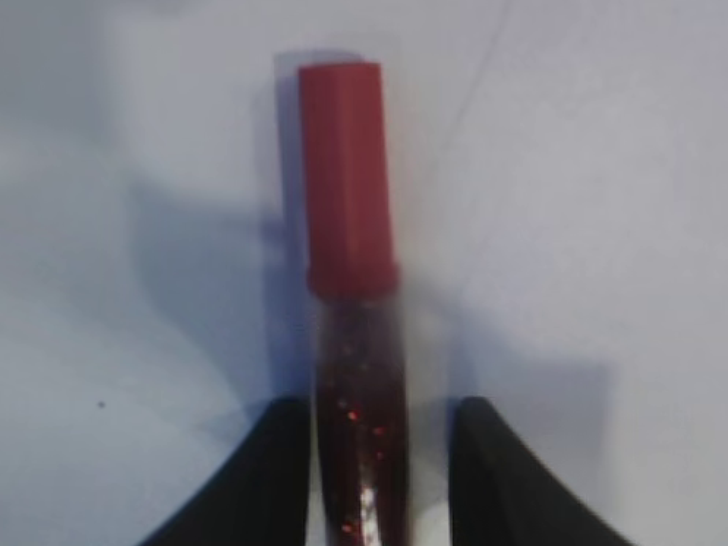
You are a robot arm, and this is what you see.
1. From where this photo was taken, how far away is the surface at (x=81, y=152), in inches? Answer in a sentence.
The depth is 4.2 inches.
2. Which of the surface at (x=608, y=420) or the surface at (x=208, y=31) is the shorter distance from the camera? Tell me briefly.
The surface at (x=208, y=31), by the look of it.
3. Work out how far the surface at (x=481, y=267) is from the camera's viewpoint. Give it in inches. Tell me briefly.
4.5 inches from the camera.
4. Measure how far the surface at (x=481, y=267) and the surface at (x=208, y=31) are from each other. Give it in inches. Tell me briefly.
Close to 2.1 inches.
